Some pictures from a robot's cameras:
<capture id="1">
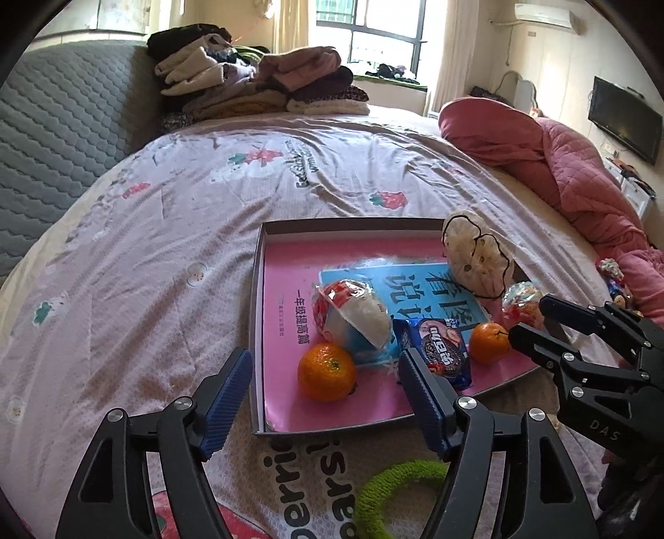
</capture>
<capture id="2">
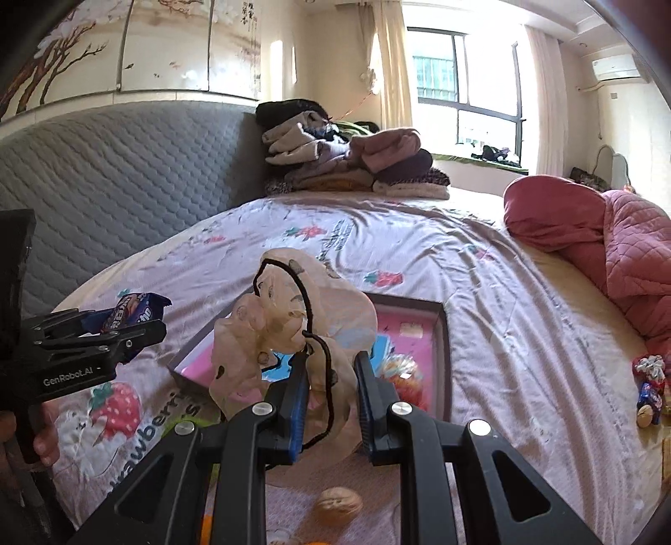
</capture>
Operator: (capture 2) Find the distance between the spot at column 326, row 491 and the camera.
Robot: Somewhere near 149 millimetres.
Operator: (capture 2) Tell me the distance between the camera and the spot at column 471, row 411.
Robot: 219 millimetres or so.
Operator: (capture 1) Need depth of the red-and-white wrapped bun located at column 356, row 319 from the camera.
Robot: The red-and-white wrapped bun located at column 356, row 319 sits about 172 millimetres away.
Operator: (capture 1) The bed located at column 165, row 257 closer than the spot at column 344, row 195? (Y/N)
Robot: Y
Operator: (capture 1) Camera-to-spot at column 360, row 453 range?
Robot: Maybe 148 millimetres.
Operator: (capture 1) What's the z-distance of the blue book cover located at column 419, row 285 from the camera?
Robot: Approximately 260 millimetres.
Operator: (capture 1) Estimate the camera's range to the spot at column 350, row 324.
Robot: The depth is 170 millimetres.
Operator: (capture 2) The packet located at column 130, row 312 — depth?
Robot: Roughly 152 millimetres from the viewpoint.
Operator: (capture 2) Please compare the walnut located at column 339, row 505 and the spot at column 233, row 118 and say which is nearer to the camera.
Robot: It's the walnut located at column 339, row 505.
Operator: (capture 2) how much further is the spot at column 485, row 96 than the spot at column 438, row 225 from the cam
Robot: The spot at column 485, row 96 is farther by 1452 millimetres.
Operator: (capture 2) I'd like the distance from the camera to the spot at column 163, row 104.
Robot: Somewhere near 655 millimetres.
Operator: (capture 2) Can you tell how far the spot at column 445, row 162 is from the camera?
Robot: I'd estimate 2306 millimetres.
